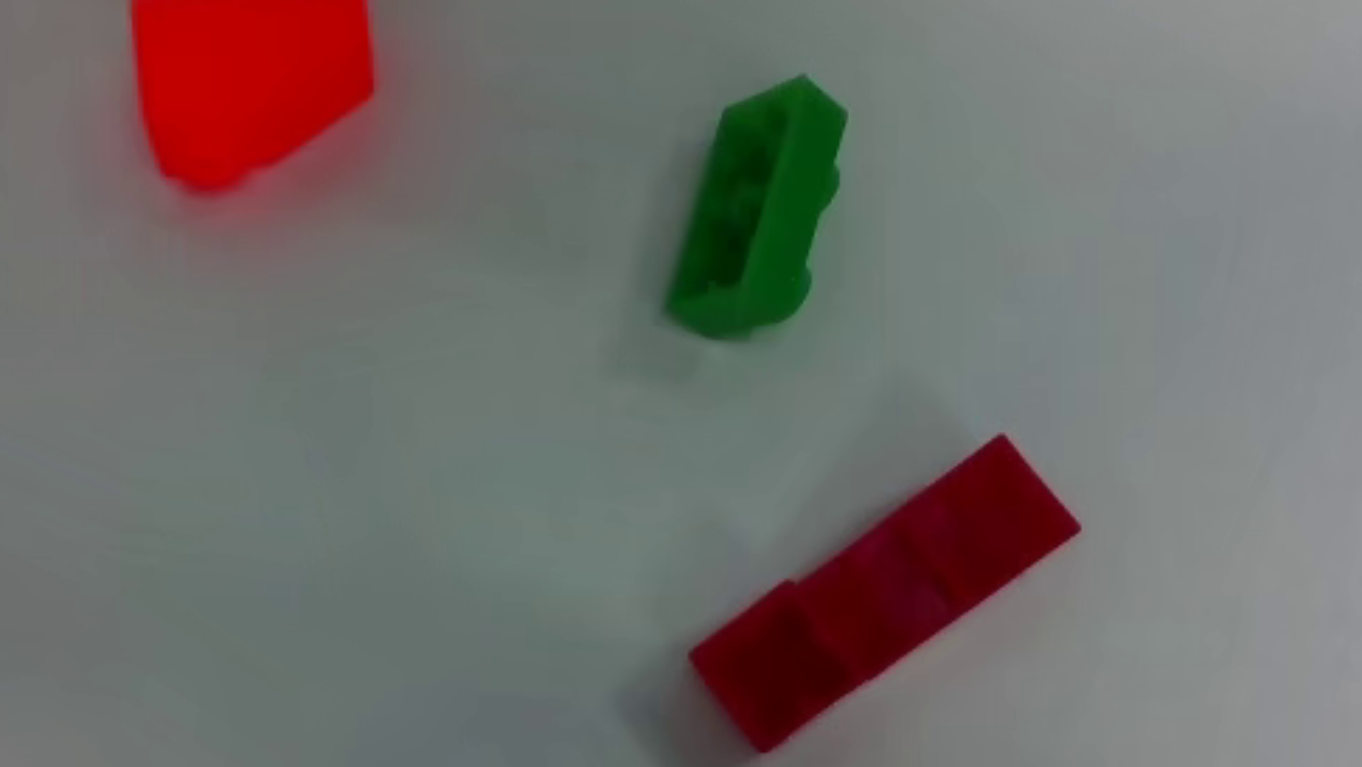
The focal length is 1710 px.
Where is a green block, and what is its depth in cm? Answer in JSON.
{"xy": [770, 184], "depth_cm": 21.7}
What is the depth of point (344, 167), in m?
0.234
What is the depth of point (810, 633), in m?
0.206
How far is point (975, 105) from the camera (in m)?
0.237
